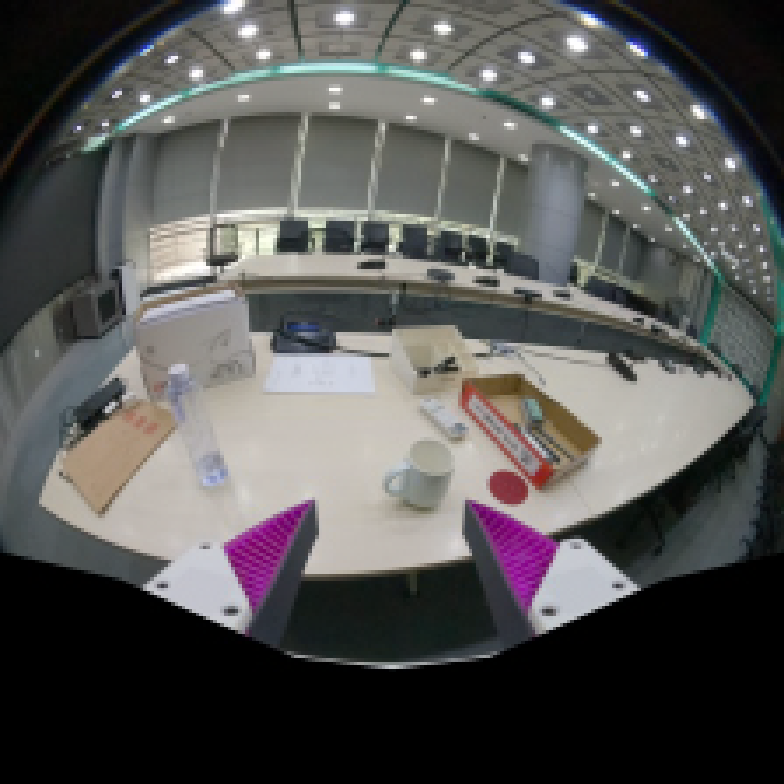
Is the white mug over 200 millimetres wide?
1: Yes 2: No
2

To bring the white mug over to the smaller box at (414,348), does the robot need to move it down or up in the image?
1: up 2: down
1

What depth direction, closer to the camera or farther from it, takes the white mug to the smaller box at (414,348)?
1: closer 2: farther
2

